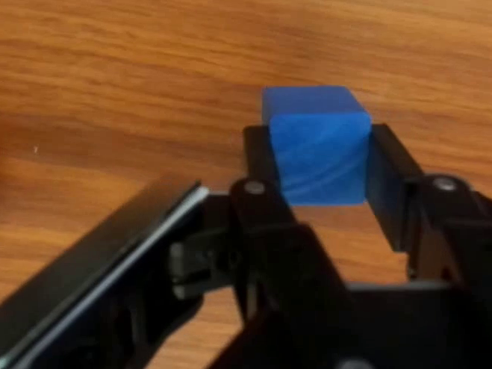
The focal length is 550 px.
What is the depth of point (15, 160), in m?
0.22
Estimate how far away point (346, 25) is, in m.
0.21
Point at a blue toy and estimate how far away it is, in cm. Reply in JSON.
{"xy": [318, 154], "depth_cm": 17.1}
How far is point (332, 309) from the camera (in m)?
0.08
